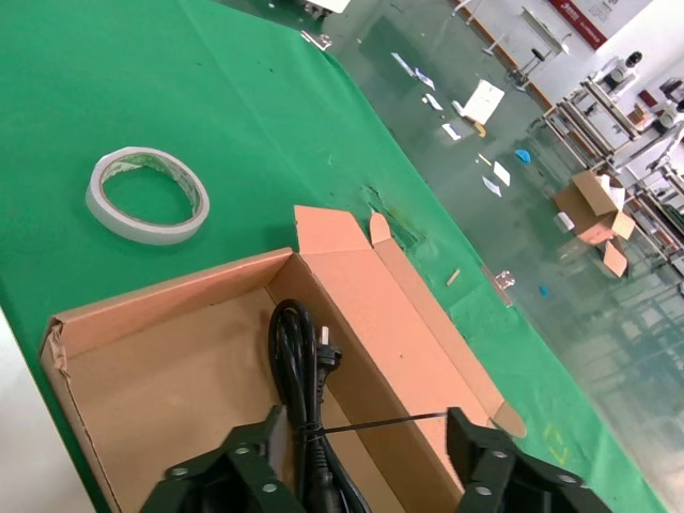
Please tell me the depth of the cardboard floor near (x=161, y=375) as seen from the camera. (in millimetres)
275 millimetres

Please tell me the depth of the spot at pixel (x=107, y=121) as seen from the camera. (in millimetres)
368 millimetres

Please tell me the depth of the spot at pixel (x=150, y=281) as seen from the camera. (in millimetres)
308 millimetres

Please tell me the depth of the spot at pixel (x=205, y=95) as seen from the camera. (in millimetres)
474 millimetres

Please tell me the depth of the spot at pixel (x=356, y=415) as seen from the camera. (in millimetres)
340 millimetres

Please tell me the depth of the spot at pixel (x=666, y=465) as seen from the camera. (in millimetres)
2737 millimetres

